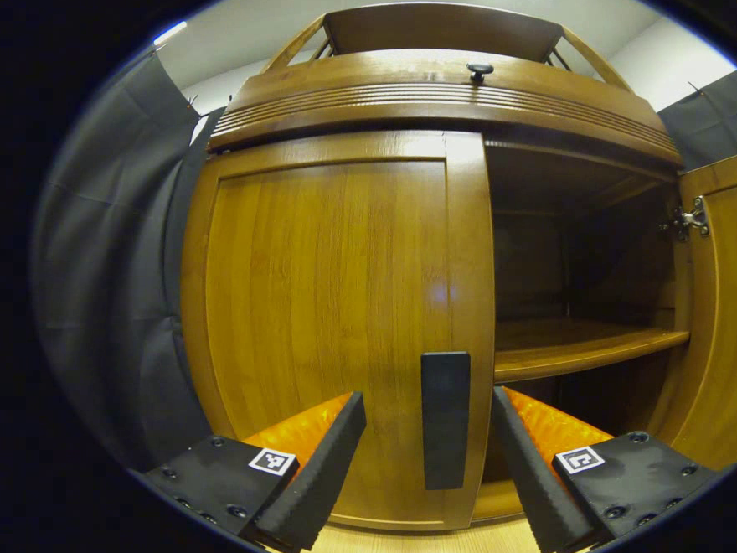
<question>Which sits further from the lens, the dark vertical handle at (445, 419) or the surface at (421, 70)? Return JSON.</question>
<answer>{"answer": "surface at (421, 70)"}</answer>
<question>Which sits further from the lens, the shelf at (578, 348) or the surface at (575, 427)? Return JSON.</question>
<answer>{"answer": "shelf at (578, 348)"}</answer>
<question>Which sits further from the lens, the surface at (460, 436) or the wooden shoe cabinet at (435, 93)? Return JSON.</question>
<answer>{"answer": "wooden shoe cabinet at (435, 93)"}</answer>
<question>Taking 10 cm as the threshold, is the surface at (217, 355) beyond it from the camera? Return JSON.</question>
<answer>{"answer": true}</answer>
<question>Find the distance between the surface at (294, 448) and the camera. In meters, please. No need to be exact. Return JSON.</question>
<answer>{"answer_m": 0.09}</answer>
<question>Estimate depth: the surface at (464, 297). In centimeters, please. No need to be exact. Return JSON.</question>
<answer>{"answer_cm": 20}</answer>
